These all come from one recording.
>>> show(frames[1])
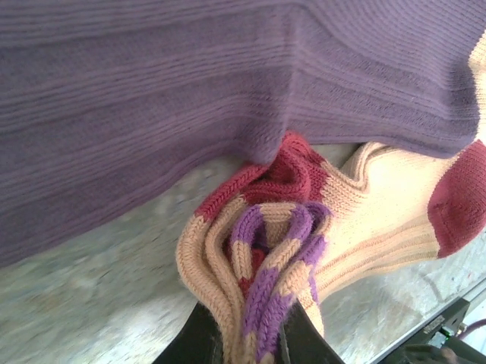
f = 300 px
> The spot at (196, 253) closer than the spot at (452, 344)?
Yes.
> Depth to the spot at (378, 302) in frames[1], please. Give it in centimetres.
Approximately 21.3 centimetres.
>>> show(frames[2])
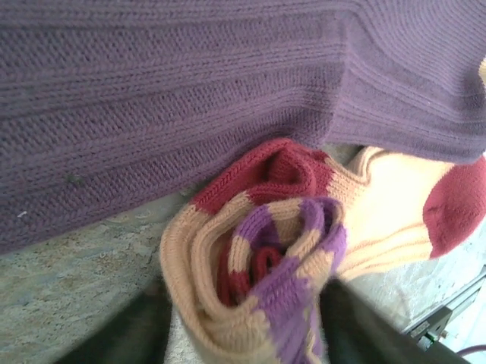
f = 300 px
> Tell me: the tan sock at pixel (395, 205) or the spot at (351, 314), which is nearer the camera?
The spot at (351, 314).
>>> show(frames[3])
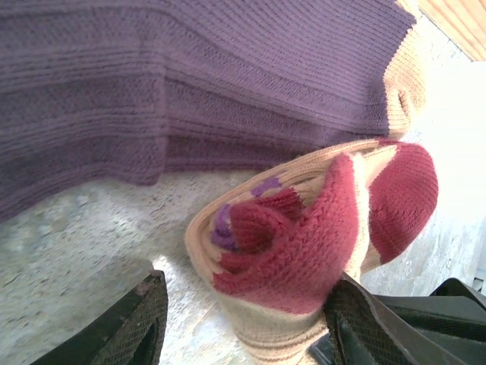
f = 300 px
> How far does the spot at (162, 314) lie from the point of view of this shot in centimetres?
Approximately 9.1 centimetres.
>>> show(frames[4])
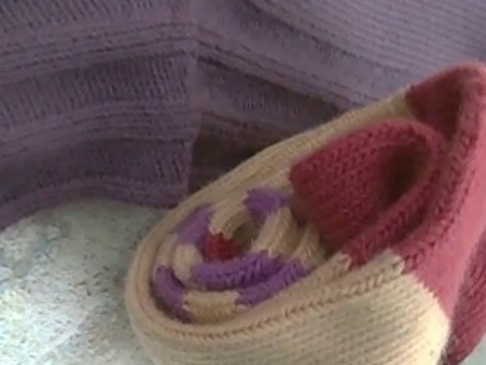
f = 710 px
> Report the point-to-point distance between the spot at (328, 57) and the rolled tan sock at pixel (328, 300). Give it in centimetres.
Approximately 6.5 centimetres.
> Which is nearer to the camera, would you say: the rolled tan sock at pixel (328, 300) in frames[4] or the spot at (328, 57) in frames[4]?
The rolled tan sock at pixel (328, 300) in frames[4].
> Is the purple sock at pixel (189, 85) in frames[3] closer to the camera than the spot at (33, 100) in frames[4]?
Yes.
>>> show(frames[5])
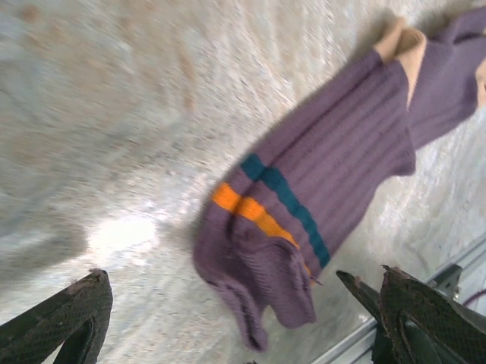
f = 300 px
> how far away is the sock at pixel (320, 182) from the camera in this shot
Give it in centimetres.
Approximately 16.7 centimetres.
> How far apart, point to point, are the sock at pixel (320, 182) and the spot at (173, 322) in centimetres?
Approximately 10.5 centimetres.
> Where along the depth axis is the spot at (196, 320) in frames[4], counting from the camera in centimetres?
Approximately 11.7 centimetres.
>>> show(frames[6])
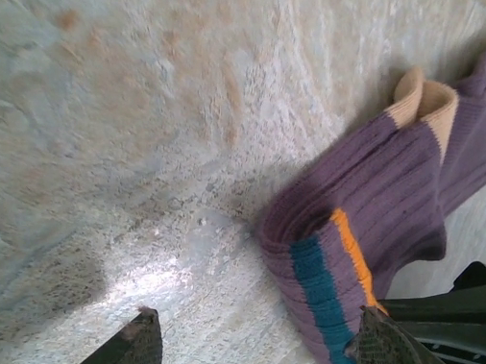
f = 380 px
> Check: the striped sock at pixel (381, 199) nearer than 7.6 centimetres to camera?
No.
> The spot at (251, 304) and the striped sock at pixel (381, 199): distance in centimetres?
Approximately 7.3 centimetres.
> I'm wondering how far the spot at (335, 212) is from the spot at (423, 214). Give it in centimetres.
Approximately 7.6 centimetres.
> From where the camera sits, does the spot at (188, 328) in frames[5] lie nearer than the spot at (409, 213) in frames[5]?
Yes.
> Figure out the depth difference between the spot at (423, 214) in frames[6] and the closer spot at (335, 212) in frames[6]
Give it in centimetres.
Approximately 5.1 centimetres.
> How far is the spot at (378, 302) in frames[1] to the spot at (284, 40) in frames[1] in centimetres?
Approximately 20.4 centimetres.
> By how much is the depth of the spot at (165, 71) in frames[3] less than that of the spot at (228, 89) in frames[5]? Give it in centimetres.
5.6 centimetres.
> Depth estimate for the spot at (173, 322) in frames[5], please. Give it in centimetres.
Approximately 14.4 centimetres.
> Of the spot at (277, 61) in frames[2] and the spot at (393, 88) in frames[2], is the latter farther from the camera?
Yes.
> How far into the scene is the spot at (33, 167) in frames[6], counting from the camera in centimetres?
Approximately 9.0 centimetres.
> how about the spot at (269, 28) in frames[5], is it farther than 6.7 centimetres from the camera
Yes.
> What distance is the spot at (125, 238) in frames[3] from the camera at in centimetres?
Approximately 8.8 centimetres.
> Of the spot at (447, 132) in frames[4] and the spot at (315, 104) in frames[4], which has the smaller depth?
The spot at (447, 132) in frames[4].
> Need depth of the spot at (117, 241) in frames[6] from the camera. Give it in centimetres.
Approximately 10.6 centimetres.
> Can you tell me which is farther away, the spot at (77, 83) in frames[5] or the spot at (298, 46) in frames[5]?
The spot at (298, 46) in frames[5].
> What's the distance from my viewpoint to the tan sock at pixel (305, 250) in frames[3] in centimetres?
Approximately 7.5 centimetres.
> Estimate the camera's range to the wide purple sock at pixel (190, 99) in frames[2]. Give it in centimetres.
Approximately 7.0 centimetres.
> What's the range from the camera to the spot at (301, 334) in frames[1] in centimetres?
Approximately 5.8 centimetres.
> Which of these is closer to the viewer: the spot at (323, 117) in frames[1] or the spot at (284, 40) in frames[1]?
The spot at (284, 40) in frames[1].
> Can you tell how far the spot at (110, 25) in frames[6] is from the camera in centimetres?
Approximately 9.5 centimetres.
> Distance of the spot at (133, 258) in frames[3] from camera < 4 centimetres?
No.
